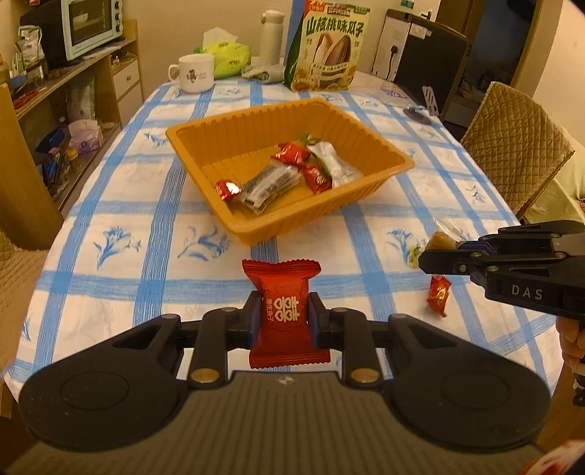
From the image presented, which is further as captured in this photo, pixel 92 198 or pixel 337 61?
pixel 337 61

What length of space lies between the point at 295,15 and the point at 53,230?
0.970 metres

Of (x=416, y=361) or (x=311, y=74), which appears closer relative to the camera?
(x=416, y=361)

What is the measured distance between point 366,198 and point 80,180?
0.962 meters

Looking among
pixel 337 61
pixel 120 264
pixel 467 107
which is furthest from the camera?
pixel 467 107

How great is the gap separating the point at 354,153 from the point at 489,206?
0.299 meters

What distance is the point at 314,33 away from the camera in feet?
1.606

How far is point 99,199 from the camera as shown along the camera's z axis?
0.309 metres

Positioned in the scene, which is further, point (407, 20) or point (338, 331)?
point (407, 20)

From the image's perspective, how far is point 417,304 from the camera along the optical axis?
0.269 m

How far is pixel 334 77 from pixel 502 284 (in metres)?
0.651

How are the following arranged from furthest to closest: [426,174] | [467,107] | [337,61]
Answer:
[467,107] → [337,61] → [426,174]

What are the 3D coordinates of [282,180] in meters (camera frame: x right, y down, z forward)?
(-0.003, -0.063, 0.336)

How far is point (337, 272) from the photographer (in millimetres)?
285

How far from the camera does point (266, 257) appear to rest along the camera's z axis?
28.7 centimetres

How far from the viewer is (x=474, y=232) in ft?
1.184

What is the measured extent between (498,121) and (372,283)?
0.959 m

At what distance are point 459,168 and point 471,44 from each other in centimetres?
259.1

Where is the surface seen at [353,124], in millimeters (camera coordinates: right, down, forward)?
(105, -164, 390)

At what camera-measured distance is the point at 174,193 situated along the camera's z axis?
331mm

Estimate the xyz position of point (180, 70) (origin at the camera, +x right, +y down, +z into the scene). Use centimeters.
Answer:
(-23.6, -36.2, 50.5)

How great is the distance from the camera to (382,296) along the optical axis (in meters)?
0.272

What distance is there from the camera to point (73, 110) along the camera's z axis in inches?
33.18
